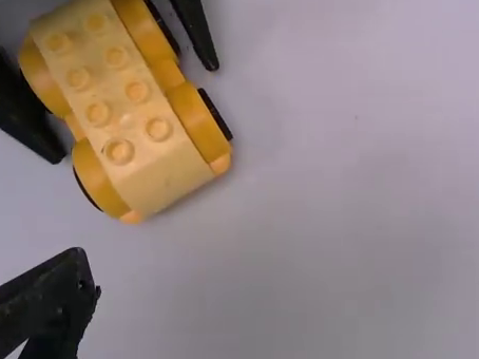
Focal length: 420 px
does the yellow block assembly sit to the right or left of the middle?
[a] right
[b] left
b
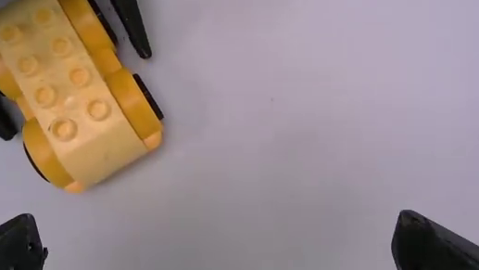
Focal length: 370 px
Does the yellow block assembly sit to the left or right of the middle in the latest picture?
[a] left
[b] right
a
